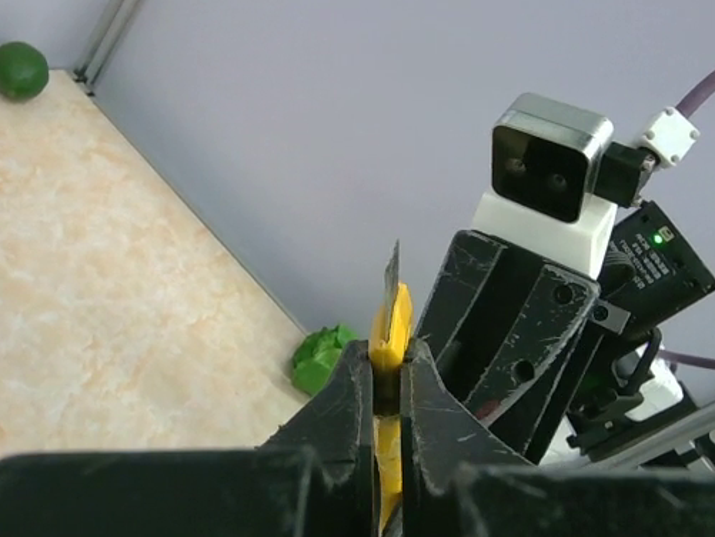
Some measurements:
Compute the depth of the knife at 390,329 in camera coordinates. Use centimeters.
13.0 cm
What's the camera's distance to pixel 535,272? Use centimeters.
22.1 cm
Quick one: depth of pixel 541,4? Use centimeters.
67.3 cm
Which is closer: pixel 171,199, pixel 176,382?
pixel 176,382
Depth estimate for pixel 83,293, please. Use centimeters.
67.9 cm
i need the depth for pixel 356,319
Use centimeters.
93.1 cm
I'd like to know the distance between pixel 535,272 and the knife at 390,329. Use centimeters.
11.2 cm
